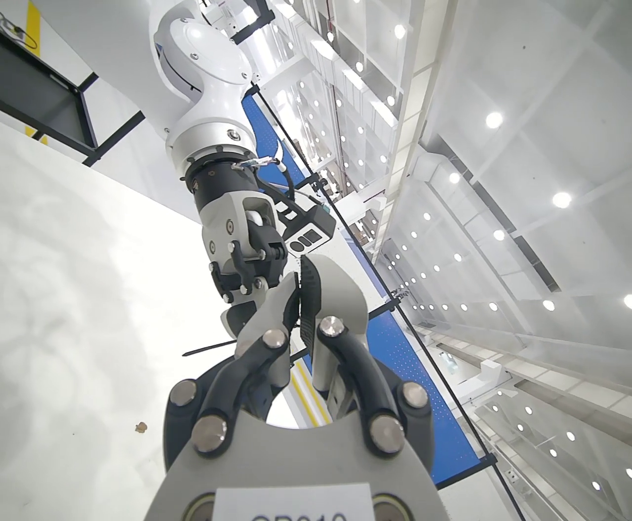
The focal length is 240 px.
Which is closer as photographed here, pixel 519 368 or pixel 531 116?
pixel 531 116

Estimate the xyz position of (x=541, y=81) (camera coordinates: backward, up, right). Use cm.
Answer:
(-261.1, 207.6, 275.5)

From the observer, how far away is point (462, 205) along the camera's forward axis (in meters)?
4.807

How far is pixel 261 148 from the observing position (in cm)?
189.4

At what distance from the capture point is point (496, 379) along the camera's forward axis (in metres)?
5.036

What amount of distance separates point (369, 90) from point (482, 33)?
2.135 m

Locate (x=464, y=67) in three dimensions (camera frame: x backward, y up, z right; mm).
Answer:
(-3341, 2754, 2252)

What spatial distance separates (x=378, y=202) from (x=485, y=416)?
5.451m

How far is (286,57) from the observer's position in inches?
198.84

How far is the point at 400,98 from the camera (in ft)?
14.431

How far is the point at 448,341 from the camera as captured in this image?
267.71 inches

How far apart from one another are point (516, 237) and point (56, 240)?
18.293 feet

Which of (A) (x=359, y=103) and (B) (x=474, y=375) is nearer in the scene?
(A) (x=359, y=103)

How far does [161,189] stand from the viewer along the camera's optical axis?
72.75 inches

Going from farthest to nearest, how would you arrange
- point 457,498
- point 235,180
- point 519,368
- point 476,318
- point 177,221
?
1. point 476,318
2. point 519,368
3. point 457,498
4. point 177,221
5. point 235,180

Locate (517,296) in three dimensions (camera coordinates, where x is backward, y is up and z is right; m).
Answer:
(-4.771, -0.817, 4.200)

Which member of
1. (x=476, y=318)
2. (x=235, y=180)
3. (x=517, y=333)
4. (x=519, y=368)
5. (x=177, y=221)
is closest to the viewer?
(x=235, y=180)

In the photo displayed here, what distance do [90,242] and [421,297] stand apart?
27.113 feet

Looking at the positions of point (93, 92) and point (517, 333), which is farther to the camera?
point (517, 333)

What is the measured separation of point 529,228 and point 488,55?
2639mm

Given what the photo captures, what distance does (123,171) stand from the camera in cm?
157.2

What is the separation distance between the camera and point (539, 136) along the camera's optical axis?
3.001 m

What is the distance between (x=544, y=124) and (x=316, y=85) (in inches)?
177.57
